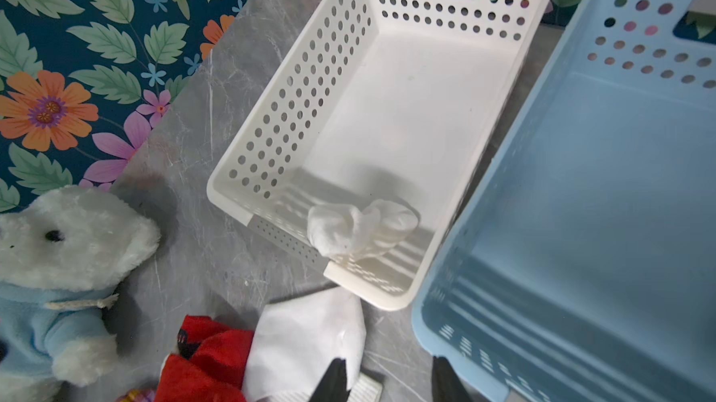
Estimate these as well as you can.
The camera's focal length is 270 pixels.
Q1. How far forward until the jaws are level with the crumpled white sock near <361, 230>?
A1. 11.2 cm.

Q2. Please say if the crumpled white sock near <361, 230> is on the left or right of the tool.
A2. From what I can see, left.

